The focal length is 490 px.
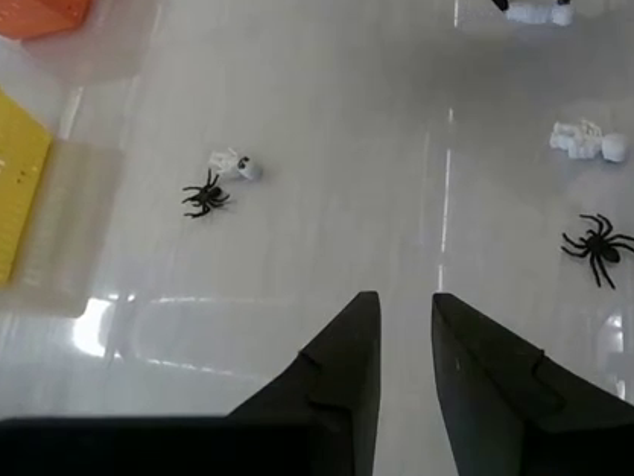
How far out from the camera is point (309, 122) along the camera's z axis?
0.991 ft

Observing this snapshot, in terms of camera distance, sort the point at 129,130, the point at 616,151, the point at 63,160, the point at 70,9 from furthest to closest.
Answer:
the point at 70,9, the point at 63,160, the point at 129,130, the point at 616,151

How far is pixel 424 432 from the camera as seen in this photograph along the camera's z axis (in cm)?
22.1

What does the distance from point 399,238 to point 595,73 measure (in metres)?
0.128

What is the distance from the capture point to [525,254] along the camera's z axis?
22.2 cm

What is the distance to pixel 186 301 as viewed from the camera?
30.5cm

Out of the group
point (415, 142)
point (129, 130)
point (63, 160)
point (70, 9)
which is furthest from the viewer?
point (70, 9)

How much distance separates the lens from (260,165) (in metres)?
0.310

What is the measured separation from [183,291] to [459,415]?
9.78 inches

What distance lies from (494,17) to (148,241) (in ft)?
0.834

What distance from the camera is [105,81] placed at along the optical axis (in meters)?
0.408

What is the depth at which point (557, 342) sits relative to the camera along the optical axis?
0.206 metres

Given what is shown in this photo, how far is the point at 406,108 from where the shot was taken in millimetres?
274

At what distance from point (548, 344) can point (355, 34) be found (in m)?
0.215

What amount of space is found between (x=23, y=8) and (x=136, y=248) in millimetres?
247

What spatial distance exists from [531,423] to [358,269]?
0.665ft

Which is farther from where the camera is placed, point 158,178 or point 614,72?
point 158,178

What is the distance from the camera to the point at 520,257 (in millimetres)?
223

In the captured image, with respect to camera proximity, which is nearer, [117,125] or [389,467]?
[389,467]

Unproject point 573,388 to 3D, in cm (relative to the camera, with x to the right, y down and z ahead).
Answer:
(3.4, 2.0, 6.2)

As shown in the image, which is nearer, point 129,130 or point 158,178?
point 158,178

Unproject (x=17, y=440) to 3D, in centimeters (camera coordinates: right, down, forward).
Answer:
(-2.1, 1.4, 3.7)

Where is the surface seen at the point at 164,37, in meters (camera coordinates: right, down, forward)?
(-0.118, -0.157, 0.392)
